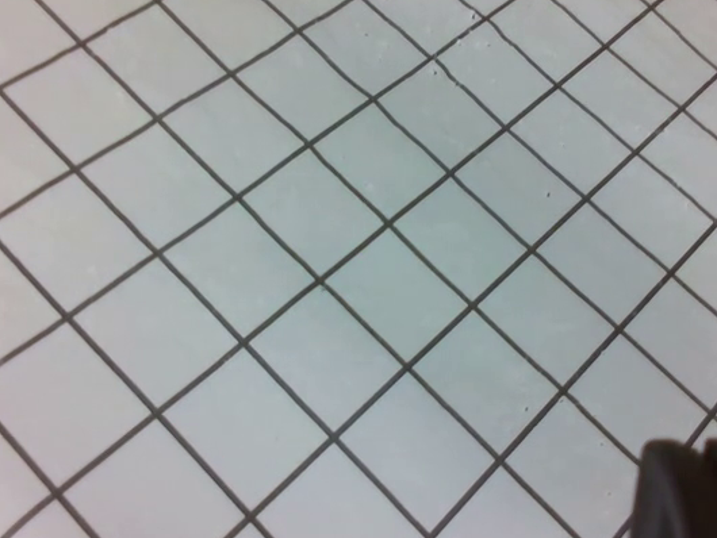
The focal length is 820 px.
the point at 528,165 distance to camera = 37 centimetres
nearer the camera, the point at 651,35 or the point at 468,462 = the point at 468,462
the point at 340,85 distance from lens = 37 centimetres
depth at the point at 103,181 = 33 centimetres
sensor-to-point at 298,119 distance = 36 centimetres
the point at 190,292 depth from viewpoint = 32 centimetres
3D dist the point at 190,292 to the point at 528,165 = 16 centimetres
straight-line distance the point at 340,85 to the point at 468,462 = 17 centimetres
